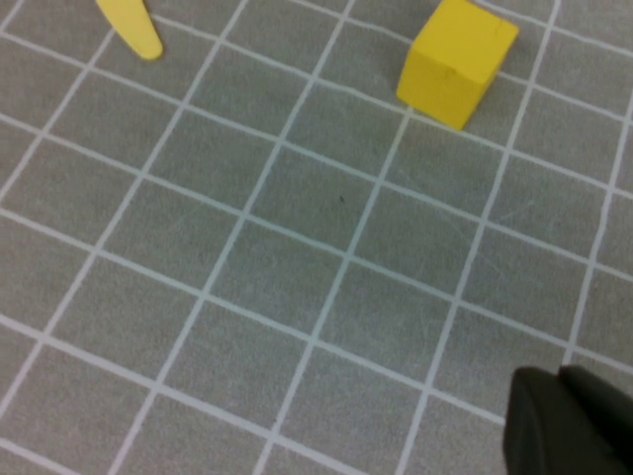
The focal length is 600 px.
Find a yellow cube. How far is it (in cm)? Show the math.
Pixel: (458, 51)
Opposite edges: (415, 39), (491, 81)
Size in the image = sqrt((491 - 415)**2 + (81 - 39)**2) = 87 px
Actual size ~ 3.6 cm
Depth = focal length * actual size / size in the image = 600 * 3.6 / 87 = 24.8 cm
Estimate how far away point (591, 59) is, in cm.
30.0
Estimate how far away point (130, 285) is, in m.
0.244
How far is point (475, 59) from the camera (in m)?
0.252
